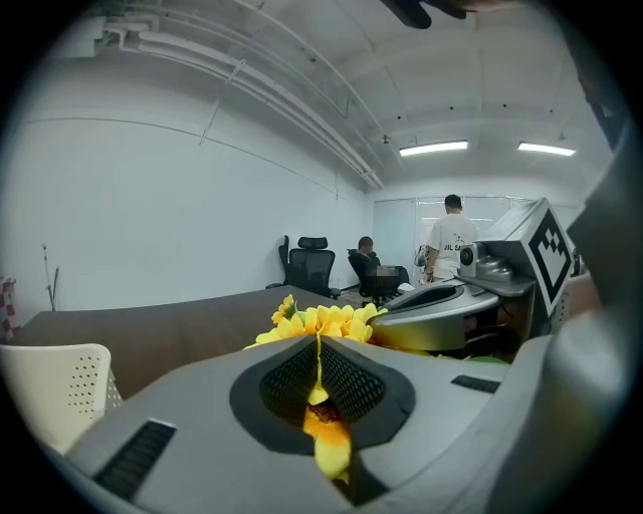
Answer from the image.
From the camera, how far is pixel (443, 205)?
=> 2.59m
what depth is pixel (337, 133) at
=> 1.75m
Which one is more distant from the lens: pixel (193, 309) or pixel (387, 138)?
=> pixel (387, 138)
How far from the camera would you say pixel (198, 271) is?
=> 1.24m
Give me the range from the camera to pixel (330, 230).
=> 2.69m
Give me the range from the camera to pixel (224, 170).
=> 1.30m
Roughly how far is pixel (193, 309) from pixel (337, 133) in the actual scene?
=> 2.40m
